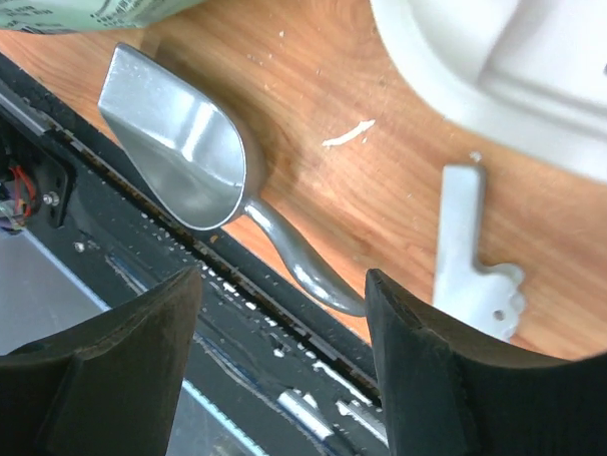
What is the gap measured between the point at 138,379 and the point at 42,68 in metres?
0.357

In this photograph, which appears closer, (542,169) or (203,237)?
(542,169)

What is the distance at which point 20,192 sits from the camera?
39.1 cm

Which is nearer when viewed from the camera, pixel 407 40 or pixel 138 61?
pixel 407 40

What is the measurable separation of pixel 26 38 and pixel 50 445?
394 millimetres

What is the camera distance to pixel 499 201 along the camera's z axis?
8.11 inches

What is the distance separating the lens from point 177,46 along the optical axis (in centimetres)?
26.8

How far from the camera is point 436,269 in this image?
22.6cm

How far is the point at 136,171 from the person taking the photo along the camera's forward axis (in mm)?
322

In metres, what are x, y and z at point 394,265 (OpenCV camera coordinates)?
(0.056, 0.023, 0.241)

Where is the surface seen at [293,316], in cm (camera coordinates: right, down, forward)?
(-0.7, 6.7, 29.5)

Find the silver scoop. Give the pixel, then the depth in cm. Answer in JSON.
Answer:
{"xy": [175, 150], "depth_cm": 26.9}

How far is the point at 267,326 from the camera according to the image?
11.84 inches

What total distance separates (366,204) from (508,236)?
0.262 feet

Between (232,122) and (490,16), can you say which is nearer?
(490,16)

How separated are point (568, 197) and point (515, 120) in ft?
0.322

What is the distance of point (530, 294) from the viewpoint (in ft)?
0.693

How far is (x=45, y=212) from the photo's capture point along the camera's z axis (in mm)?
379
